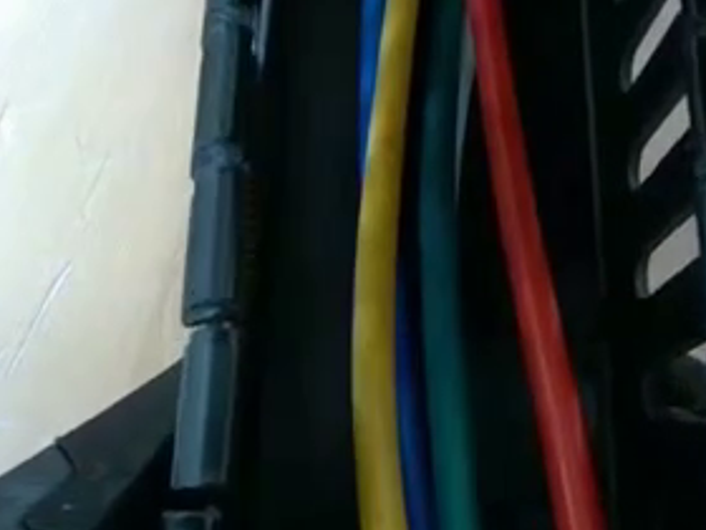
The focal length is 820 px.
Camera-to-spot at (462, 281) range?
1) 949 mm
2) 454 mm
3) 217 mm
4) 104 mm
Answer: 4)
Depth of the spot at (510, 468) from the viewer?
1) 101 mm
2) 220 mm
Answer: 1)
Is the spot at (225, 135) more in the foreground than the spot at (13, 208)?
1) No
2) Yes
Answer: 2)
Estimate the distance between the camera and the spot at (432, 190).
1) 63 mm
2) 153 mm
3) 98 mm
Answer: 3)
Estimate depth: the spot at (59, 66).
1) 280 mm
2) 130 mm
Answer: 2)
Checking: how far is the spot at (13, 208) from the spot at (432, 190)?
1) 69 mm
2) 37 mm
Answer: 1)
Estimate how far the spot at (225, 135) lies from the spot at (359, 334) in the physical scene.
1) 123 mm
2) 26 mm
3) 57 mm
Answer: 2)
